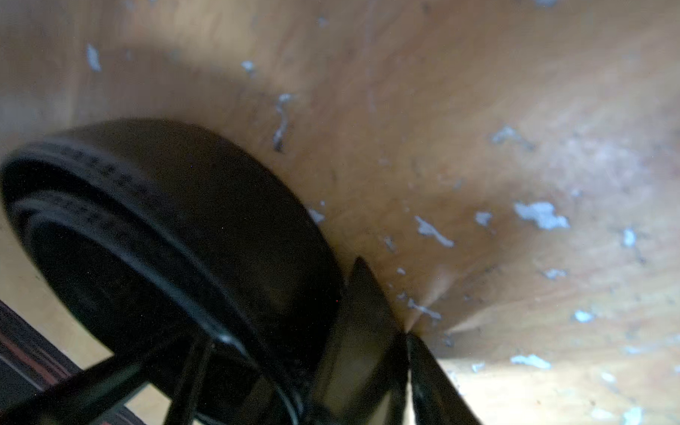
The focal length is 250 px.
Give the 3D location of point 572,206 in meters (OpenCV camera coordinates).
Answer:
(0.052, -0.001, 0.055)

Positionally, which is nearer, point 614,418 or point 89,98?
point 614,418

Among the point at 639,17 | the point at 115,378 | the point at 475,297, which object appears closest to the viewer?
the point at 639,17

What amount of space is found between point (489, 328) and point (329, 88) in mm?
81

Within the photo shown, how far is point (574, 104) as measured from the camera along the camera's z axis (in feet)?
0.16

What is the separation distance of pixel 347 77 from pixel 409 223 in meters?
0.04

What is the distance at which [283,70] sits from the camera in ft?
0.22

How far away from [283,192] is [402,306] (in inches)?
2.14

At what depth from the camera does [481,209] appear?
0.06 m

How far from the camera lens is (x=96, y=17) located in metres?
0.08

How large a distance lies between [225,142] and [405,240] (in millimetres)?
62

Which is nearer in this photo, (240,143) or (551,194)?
(551,194)

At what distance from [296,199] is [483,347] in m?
0.08

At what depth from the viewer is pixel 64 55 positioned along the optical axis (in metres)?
0.09

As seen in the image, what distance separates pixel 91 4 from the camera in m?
0.08

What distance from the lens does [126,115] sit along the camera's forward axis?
0.10 m

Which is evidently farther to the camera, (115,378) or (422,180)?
(115,378)

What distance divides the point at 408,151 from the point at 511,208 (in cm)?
2.8

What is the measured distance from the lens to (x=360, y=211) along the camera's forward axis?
2.99 inches

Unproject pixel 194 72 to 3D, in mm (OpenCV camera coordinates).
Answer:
(-44, -39, 76)

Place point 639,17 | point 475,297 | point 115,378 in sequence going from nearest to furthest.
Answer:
1. point 639,17
2. point 475,297
3. point 115,378

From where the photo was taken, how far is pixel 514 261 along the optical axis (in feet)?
0.22

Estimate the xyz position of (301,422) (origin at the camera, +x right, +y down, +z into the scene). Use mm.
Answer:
(-8, 39, 50)
